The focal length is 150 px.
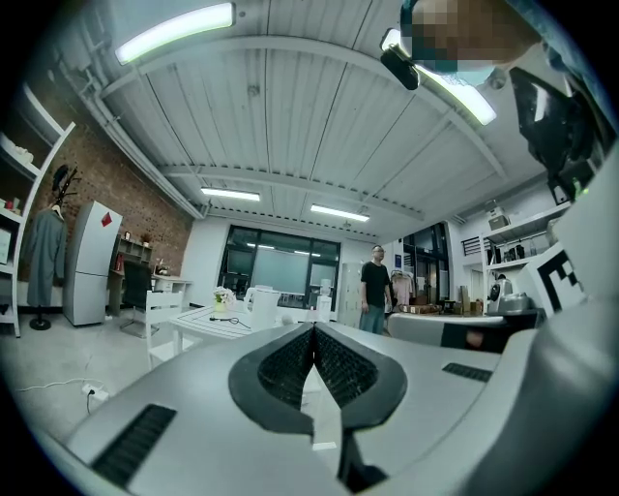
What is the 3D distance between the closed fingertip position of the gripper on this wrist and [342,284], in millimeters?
3997

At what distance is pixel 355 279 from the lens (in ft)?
12.437

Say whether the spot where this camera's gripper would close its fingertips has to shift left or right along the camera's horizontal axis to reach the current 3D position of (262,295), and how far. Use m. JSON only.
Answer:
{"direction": "left", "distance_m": 0.289}

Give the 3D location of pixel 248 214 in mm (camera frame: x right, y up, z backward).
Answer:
(-1854, 1049, -3976)

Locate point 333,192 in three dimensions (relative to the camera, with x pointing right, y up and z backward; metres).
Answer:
(0.374, 1.033, -2.464)

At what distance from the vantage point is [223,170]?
2159 mm

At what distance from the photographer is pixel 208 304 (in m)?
3.356

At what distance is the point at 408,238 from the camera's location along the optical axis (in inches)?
212.09

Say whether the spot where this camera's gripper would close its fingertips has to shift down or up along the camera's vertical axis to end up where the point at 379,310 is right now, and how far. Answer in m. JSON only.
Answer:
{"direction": "down", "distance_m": 0.841}

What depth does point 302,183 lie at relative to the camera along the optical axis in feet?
7.815

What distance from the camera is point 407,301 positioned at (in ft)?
13.187

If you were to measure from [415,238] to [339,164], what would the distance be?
539.4 centimetres

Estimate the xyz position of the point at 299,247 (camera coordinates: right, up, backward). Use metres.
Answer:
(-0.393, 0.099, -4.505)

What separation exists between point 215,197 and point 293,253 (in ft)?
8.800

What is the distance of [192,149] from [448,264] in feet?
31.693

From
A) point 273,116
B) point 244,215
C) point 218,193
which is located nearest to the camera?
point 273,116

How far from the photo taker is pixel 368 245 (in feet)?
15.273

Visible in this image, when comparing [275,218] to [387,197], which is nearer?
[387,197]

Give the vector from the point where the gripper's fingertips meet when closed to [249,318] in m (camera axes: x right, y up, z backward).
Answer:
(-0.494, -0.468, -0.909)

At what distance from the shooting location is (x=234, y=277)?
3931mm

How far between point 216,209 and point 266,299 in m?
4.252

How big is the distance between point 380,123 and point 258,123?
1.459 m

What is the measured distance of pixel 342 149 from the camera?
5.696 ft

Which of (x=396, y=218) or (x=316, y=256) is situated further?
(x=316, y=256)

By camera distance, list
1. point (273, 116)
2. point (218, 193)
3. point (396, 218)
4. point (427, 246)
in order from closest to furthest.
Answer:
point (273, 116)
point (218, 193)
point (396, 218)
point (427, 246)

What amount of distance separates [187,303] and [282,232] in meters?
3.418

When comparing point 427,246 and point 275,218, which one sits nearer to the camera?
point 275,218
